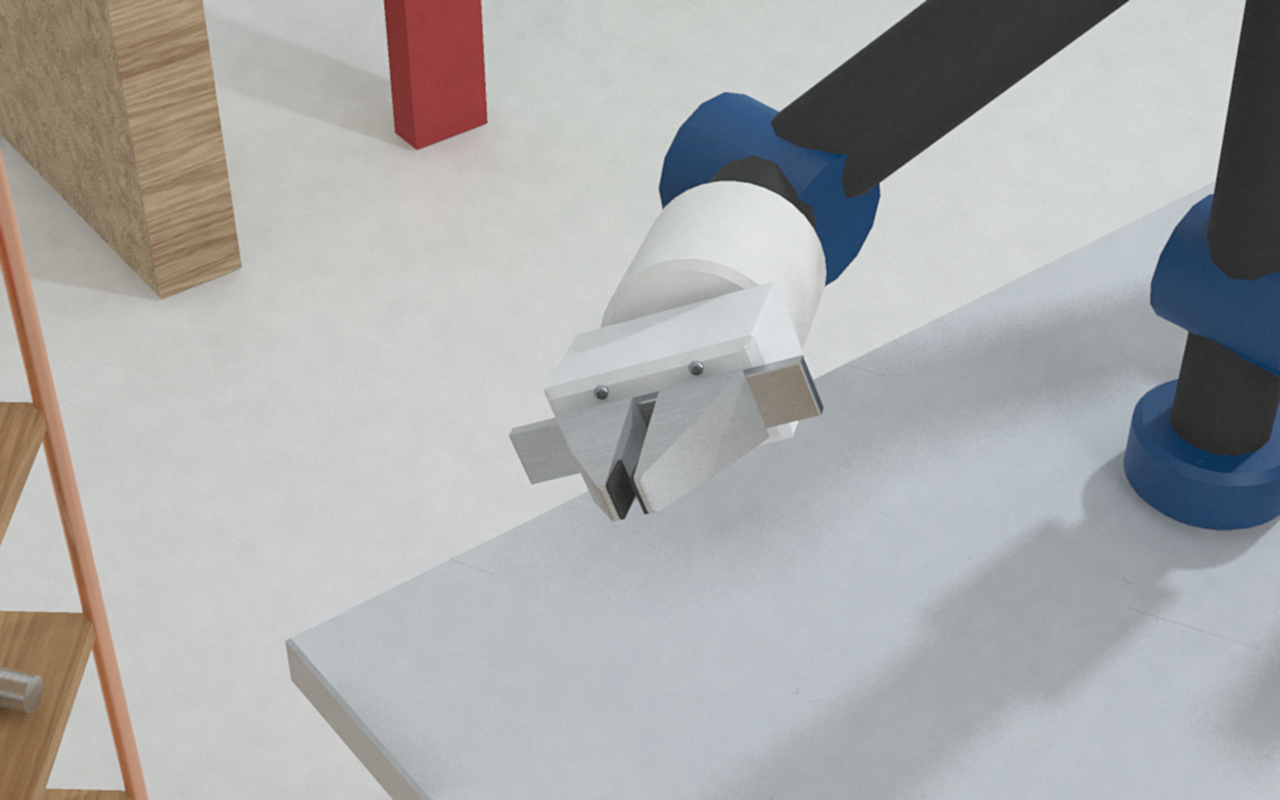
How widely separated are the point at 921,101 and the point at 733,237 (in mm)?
121

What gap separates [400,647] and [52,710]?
630mm

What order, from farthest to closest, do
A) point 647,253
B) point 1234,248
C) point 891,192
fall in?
point 891,192, point 1234,248, point 647,253

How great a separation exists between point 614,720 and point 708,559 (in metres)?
0.107

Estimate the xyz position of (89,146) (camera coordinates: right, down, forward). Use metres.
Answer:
(-0.677, -0.312, 2.503)

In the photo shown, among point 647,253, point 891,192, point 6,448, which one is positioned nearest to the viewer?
point 647,253

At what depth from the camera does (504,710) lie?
861mm

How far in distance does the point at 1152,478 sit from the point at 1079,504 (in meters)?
0.037

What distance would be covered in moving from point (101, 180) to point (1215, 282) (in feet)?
6.183

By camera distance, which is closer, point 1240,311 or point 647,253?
point 647,253

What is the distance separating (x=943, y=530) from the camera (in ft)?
3.113

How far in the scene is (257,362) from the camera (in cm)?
241.5

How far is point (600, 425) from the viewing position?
0.649 meters

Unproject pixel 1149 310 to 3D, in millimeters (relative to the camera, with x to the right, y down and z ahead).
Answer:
(271, -48, 1083)

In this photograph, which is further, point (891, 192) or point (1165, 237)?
point (891, 192)

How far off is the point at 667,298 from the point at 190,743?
54.37 inches

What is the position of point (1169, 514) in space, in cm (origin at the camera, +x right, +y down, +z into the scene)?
(24.7, 5.3, 95.0)

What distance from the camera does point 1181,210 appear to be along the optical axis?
1.158 meters

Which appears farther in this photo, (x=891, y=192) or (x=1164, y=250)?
(x=891, y=192)

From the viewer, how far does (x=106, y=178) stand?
8.193ft

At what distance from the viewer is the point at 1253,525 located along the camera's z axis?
3.099 ft

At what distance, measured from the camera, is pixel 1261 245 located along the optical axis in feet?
2.827

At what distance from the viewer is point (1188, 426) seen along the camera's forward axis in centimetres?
94.0
